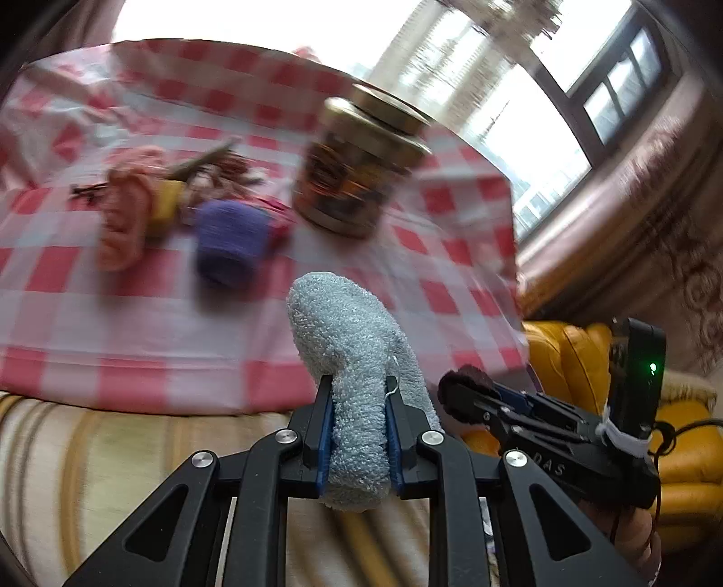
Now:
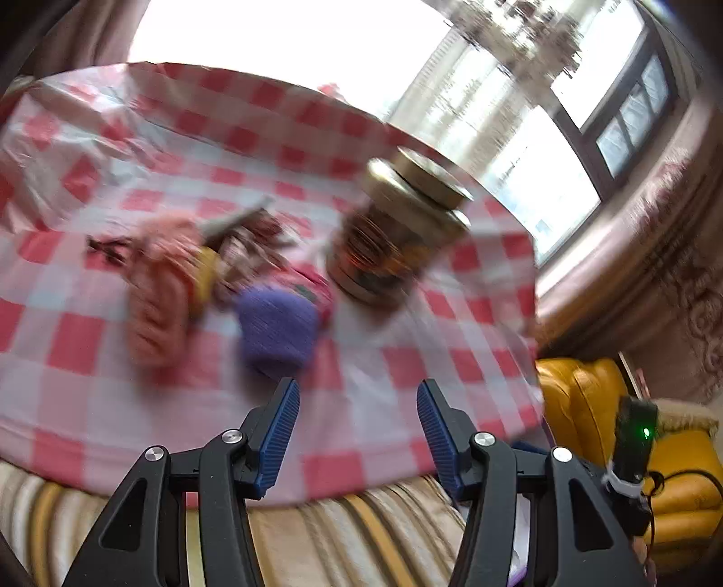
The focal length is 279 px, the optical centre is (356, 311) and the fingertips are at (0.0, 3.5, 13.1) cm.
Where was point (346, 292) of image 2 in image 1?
[311, 221]
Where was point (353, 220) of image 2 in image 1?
[313, 150]
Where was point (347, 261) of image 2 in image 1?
[310, 190]
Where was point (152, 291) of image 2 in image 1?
[117, 202]
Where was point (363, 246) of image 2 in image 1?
[323, 173]
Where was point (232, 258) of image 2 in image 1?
[196, 186]
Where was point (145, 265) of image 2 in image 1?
[114, 184]
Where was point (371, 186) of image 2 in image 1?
[329, 118]
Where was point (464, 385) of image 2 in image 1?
[436, 316]
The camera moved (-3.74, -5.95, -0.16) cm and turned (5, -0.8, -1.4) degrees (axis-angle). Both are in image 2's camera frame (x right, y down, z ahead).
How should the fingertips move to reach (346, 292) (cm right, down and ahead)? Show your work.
Match in image 1: (311, 221)
Lens distortion: too large to triangulate
Depth by eye ~ 33.5 cm
Right of the camera = (x - centre x) * depth / focal length = (346 - 356) * 33.5 / 279 = -1.2 cm
Down from the camera = (y - centre y) * depth / focal length = (292 - 311) * 33.5 / 279 = -2.3 cm
From the fingertips = (right, down, depth) - fingertips = (-1.2, -2.3, 33.5) - (0.0, 3.5, 13.1) = (-1.2, -5.8, 20.4) cm
Is that point where the fingertips would close? no
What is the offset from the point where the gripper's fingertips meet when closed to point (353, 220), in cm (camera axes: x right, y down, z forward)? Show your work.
Match in image 1: (313, 150)
Lens distortion: too large to triangulate
Depth by eye ~ 29.2 cm
Right of the camera ~ -0.3 cm
Down from the camera ~ -9.9 cm
From the fingertips = (right, down, depth) - fingertips = (-0.3, -9.9, 29.2) - (0.0, 3.5, 13.1) = (-0.3, -13.4, 16.1) cm
Is that point where the fingertips would close? no
